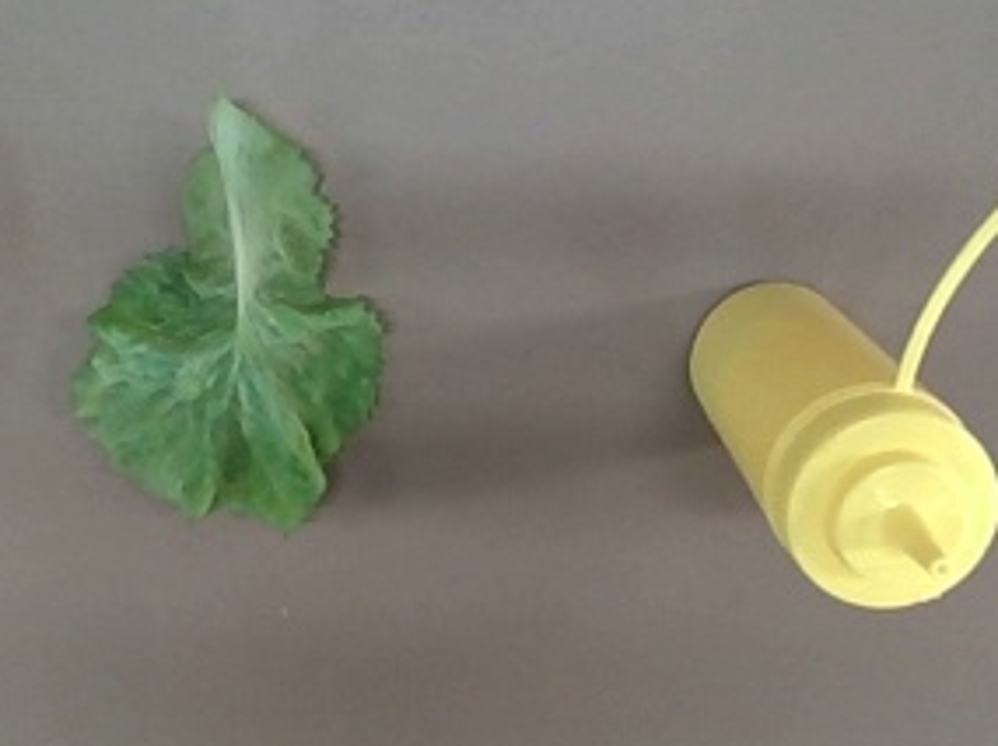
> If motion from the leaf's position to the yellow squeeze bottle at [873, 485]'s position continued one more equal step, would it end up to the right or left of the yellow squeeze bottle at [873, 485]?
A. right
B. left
A.
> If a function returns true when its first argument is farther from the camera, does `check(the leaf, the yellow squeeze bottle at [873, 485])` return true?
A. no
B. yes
B.
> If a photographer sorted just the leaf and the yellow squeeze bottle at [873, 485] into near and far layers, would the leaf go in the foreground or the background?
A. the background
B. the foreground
A.
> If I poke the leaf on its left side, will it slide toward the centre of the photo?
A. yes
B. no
A.
